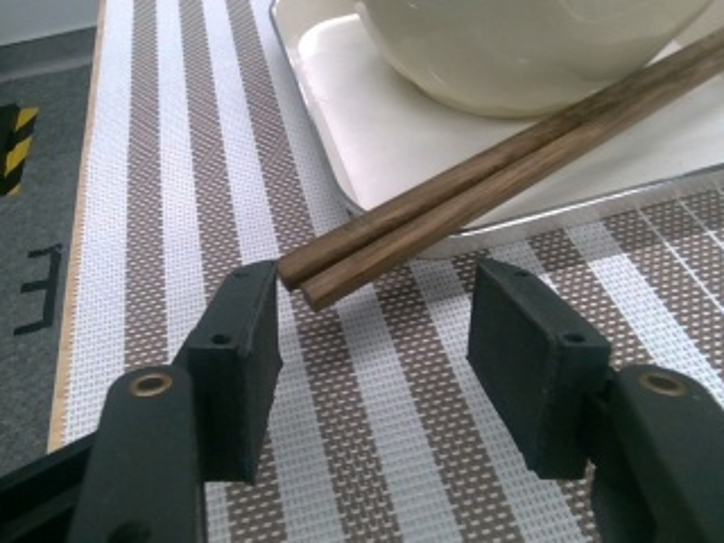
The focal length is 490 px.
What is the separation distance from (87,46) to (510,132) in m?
1.592

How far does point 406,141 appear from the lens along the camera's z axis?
0.533 feet

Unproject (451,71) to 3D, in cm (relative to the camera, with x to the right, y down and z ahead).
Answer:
(2.5, -5.8, 14.3)

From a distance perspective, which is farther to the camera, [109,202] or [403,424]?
[109,202]

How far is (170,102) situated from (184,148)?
30 mm

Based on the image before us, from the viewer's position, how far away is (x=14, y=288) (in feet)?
2.864

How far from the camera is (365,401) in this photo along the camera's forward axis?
0.114m

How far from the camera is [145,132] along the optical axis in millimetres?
176

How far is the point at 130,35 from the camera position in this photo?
219mm

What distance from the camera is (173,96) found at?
0.189 metres

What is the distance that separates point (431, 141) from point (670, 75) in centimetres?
6.9

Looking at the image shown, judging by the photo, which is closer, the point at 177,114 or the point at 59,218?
the point at 177,114

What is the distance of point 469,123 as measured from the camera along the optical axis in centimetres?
16.7

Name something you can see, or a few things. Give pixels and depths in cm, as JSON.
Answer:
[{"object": "bowl", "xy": [526, 57], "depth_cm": 13.0}, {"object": "chopsticks", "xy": [526, 141], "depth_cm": 13.4}]

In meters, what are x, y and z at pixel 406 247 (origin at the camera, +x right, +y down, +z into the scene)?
(0.010, -0.005, 0.115)

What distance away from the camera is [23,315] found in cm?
83.7

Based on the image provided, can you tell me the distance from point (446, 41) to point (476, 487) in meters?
0.110
